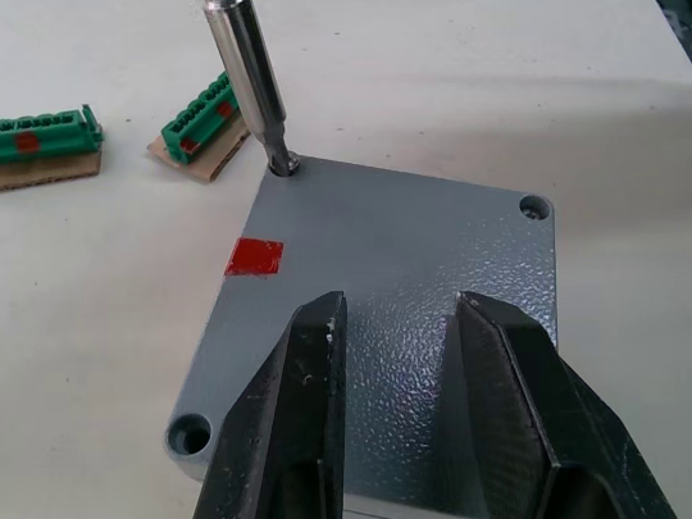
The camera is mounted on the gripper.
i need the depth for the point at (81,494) The point at (81,494) sits 12.7cm from the camera.
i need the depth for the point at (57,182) The point at (57,182) sits 18.7cm from the camera.
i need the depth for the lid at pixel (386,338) The lid at pixel (386,338) sits 10.4cm from the camera.
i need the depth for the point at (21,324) The point at (21,324) sits 15.4cm from the camera.
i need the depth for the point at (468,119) The point at (468,119) sits 21.1cm from the camera.
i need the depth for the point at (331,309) The point at (331,309) sits 8.7cm from the camera.
